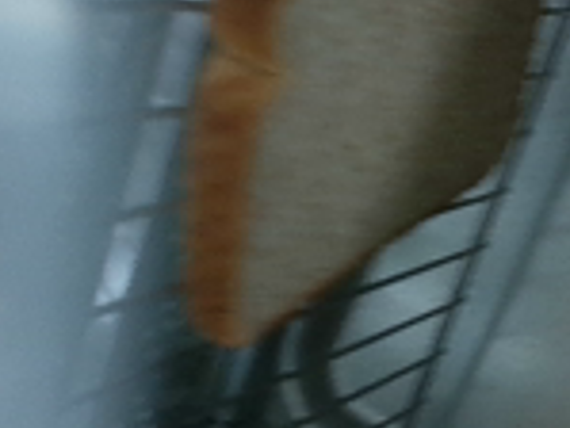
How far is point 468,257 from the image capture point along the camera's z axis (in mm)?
360

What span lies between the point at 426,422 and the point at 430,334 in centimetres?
3.0

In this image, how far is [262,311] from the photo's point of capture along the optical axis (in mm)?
215

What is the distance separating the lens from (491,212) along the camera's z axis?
1.162 ft

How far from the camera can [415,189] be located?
0.242 meters

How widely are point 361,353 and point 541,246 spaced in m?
0.070

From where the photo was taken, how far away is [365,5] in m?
0.194

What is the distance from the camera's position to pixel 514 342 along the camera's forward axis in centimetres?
36.0

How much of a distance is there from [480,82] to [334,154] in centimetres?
4.9

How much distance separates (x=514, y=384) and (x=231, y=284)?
0.593ft

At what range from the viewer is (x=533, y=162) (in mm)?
348

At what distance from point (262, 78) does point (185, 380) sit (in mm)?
178

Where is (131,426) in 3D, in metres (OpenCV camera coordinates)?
(-0.042, 0.058, 0.328)

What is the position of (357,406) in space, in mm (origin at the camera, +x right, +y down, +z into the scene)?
(24, 63, 383)

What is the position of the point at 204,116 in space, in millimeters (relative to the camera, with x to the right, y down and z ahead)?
(-13, -16, 189)

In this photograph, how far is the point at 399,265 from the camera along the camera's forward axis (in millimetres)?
371

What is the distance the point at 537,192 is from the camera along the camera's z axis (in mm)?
349

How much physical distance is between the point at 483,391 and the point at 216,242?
18.9cm
